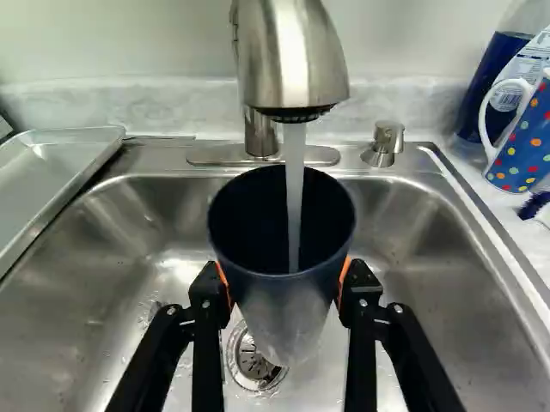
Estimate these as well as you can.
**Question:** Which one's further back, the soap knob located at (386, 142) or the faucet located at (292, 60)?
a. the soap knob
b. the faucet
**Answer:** a

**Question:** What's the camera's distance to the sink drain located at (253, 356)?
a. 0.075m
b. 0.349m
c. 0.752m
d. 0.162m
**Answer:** b

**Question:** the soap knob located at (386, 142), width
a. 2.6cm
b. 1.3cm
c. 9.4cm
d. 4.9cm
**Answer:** d

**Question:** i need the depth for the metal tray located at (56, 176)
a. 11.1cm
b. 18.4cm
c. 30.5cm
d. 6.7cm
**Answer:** c

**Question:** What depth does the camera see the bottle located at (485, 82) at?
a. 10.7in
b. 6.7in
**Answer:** a

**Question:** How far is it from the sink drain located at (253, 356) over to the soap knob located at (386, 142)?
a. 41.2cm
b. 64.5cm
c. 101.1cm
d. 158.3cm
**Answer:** a

